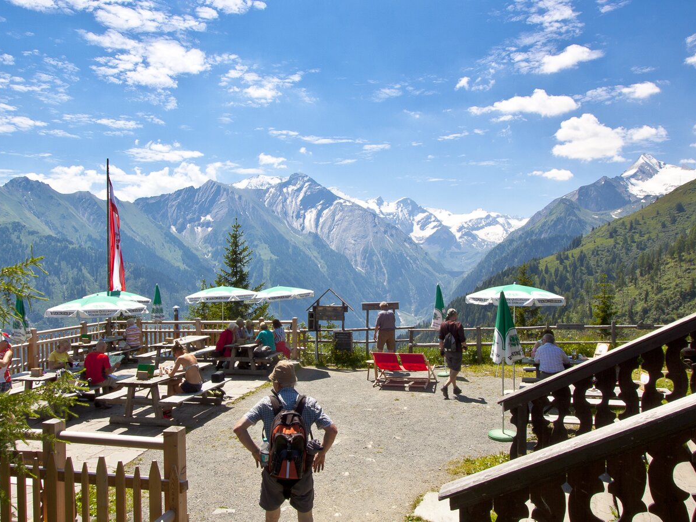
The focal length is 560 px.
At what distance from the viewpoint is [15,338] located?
1272 cm

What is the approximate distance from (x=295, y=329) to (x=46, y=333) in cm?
713

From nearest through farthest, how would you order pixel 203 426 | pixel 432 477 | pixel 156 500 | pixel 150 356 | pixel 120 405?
1. pixel 156 500
2. pixel 432 477
3. pixel 203 426
4. pixel 120 405
5. pixel 150 356

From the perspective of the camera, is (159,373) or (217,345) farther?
(217,345)

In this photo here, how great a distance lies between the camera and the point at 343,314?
17344 mm

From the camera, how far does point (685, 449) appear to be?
232cm

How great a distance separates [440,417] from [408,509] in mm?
4310

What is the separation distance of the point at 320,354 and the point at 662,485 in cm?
1599

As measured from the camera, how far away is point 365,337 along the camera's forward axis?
1811 centimetres

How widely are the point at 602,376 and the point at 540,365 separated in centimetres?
539

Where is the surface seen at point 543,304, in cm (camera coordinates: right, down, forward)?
(593, 133, 1728)

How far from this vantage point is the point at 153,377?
34.7ft

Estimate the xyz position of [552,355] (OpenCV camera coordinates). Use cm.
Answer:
(358, 165, 997)

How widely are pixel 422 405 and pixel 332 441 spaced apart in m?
6.71

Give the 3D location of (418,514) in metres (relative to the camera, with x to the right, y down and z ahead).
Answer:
(0.73, 2.63, 5.87)

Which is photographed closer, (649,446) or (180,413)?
(649,446)

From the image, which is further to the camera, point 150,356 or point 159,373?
point 150,356

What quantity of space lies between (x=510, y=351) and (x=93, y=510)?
6754mm

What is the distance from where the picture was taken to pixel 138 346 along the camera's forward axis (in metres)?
16.4

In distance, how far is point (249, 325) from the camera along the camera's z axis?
17047mm

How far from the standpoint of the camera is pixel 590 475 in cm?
242

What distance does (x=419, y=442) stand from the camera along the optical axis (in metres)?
8.71

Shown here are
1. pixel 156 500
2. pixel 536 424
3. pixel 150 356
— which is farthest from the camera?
pixel 150 356
